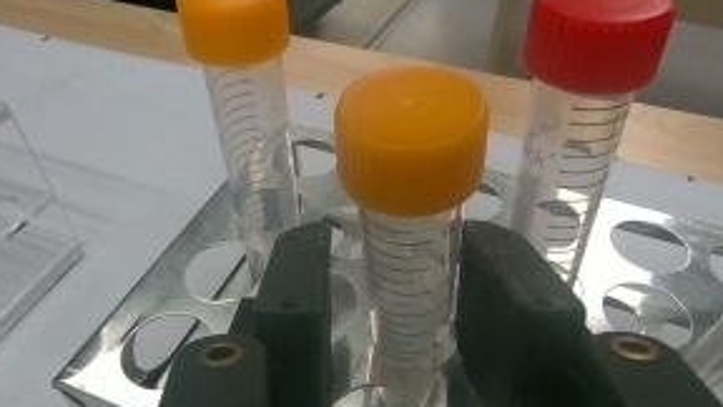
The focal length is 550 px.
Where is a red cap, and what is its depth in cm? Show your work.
Position in the image: (601, 16)
Endpoints: (528, 23), (664, 45)
Span in the image = sqrt((664 - 528)**2 + (45 - 23)**2) = 138 px
Physical span ~ 2.0 cm
Depth = focal length * physical span / span in the image = 550 * 2.0 / 138 = 8.0 cm
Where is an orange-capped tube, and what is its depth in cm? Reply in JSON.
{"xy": [412, 114], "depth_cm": 7.2}
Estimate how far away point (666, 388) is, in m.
0.061
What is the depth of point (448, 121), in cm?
7.0
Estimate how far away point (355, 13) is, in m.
2.009
